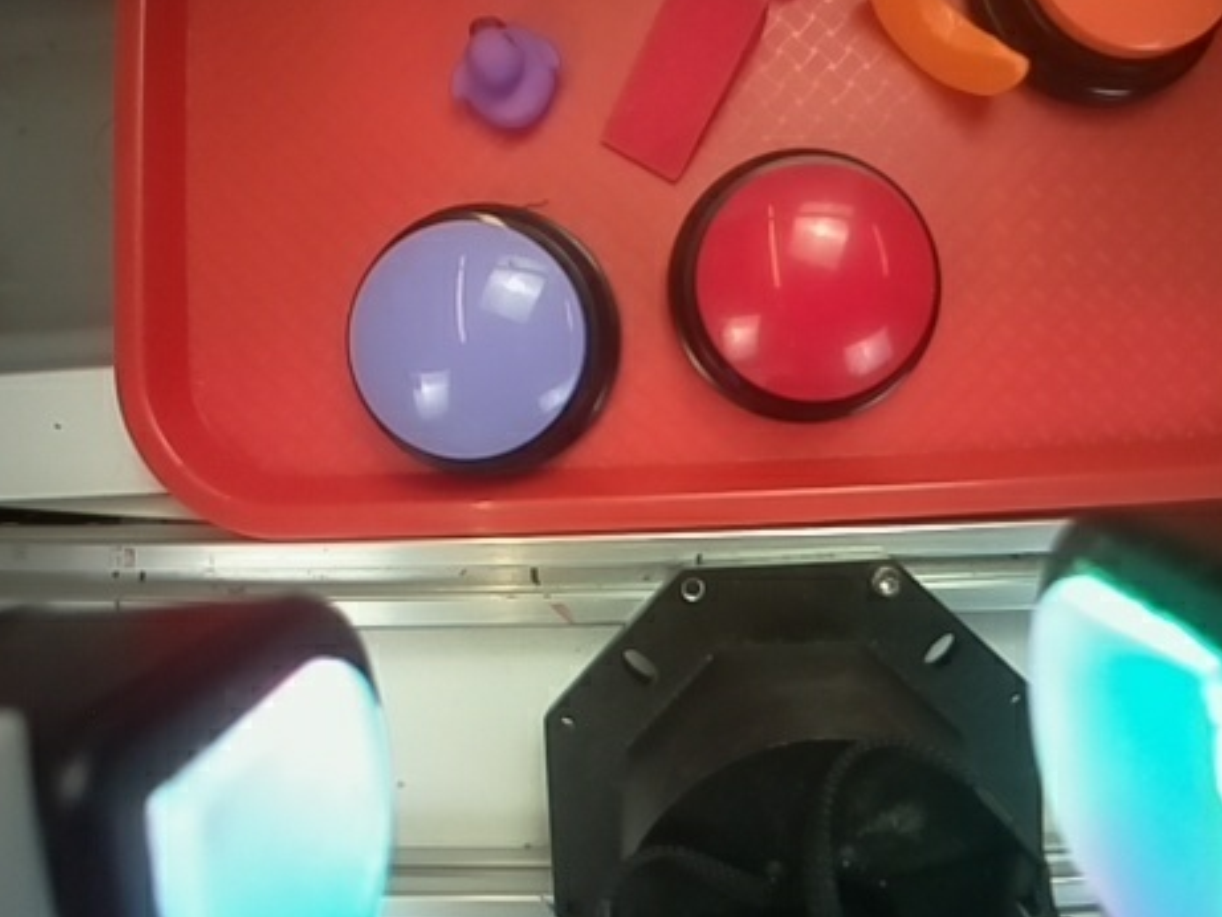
Input: Across, is the red button @ x=807, y=282 bigger than 4.1 inches? Answer in JSON.
Output: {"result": false}
Input: Let me know the depth of the tray @ x=1186, y=380. Report lengths in inches. Answer in JSON.
Output: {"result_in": 11.5}
Input: How long would a straight line from the tray @ x=1186, y=380 to the red button @ x=807, y=282 be in inches? Answer in JSON.
Output: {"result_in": 5.5}
